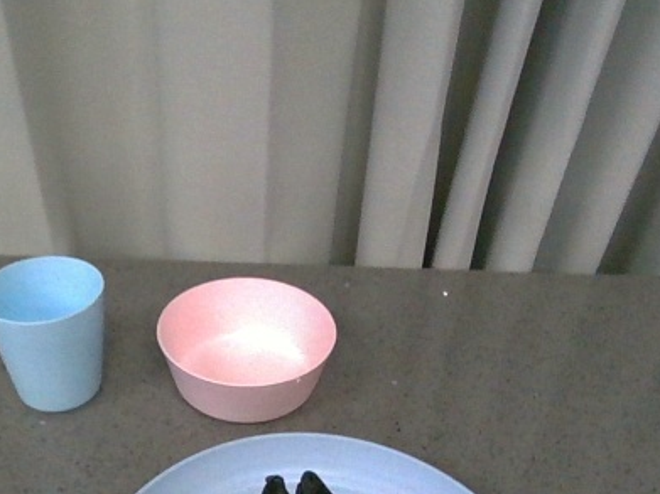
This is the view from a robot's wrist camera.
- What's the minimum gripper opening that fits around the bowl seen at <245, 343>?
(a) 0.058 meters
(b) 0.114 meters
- (b) 0.114 meters
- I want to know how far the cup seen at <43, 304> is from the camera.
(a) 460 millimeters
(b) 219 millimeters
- (a) 460 millimeters
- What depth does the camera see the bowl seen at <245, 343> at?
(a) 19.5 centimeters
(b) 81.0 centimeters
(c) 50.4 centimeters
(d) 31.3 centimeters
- (c) 50.4 centimeters
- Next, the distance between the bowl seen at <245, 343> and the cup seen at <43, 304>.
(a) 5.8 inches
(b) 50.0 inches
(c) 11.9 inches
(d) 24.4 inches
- (a) 5.8 inches
